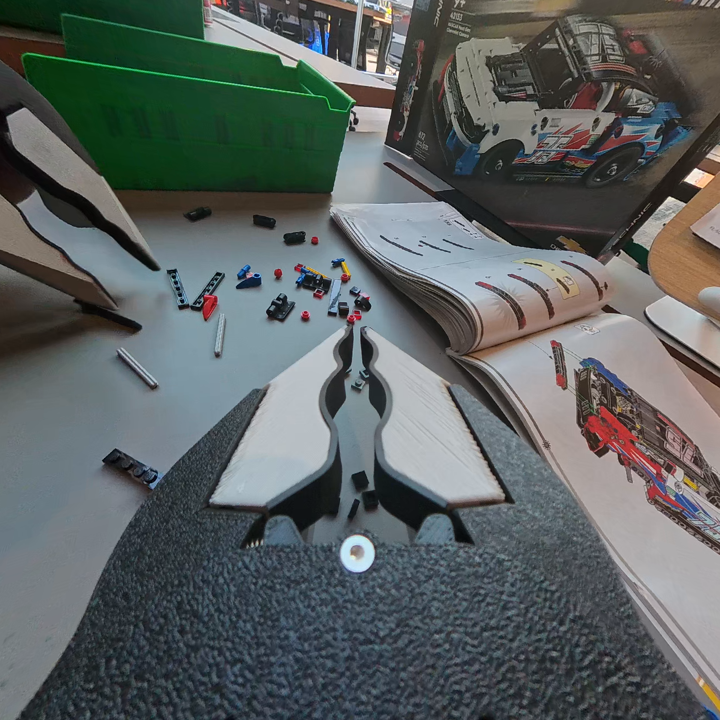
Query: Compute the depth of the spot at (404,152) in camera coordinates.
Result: 0.578 m
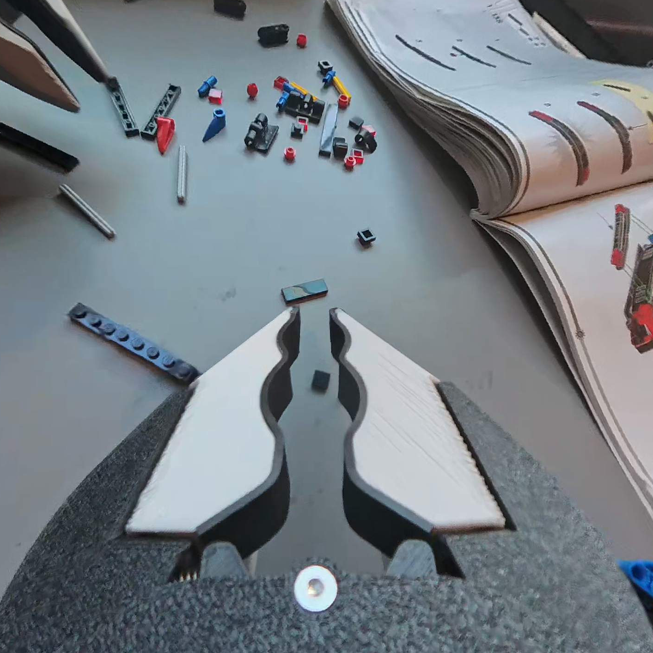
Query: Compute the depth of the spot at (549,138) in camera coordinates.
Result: 0.215 m
